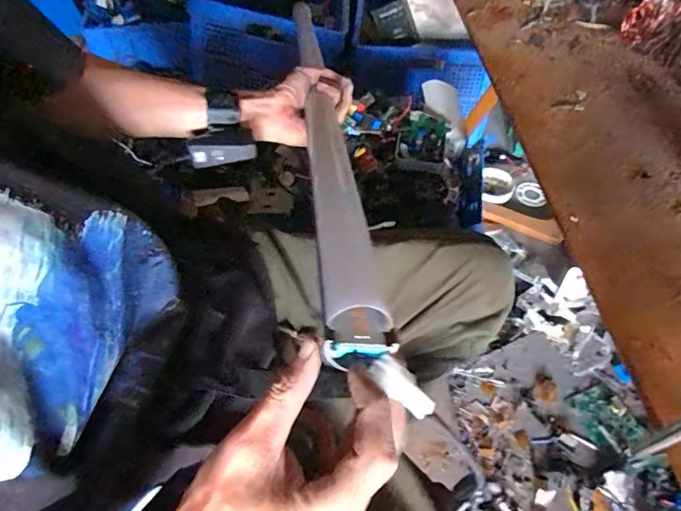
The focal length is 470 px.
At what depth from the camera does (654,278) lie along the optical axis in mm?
401

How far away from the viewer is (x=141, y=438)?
376 mm

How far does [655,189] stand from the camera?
45.6cm

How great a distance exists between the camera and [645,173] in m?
0.47

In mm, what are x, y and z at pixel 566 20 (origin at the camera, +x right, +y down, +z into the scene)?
(307, -320, 643)

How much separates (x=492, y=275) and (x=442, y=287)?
7.0cm

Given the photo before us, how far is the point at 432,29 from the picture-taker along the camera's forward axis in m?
1.37

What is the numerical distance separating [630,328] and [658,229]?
11.5cm

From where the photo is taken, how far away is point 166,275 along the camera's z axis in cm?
41.6

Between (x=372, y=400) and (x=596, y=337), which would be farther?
(x=596, y=337)

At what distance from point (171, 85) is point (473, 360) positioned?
892 millimetres

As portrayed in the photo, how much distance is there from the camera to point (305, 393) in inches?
9.73

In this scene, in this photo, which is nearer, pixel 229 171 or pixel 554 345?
pixel 229 171

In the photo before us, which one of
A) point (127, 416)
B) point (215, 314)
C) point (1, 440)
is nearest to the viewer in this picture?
point (1, 440)

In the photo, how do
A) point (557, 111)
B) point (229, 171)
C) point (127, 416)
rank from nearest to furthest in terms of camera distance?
point (127, 416) < point (557, 111) < point (229, 171)

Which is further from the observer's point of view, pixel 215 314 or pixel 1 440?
pixel 215 314

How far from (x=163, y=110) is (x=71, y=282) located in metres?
0.25

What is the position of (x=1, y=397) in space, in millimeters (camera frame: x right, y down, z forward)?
(-179, 75, 249)

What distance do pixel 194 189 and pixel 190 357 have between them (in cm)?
51.4

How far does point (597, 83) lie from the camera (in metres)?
0.56

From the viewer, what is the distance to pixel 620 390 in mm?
1057

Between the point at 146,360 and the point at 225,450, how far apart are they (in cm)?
17.7

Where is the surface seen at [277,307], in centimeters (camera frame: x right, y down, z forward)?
(-7.5, 6.1, 55.7)
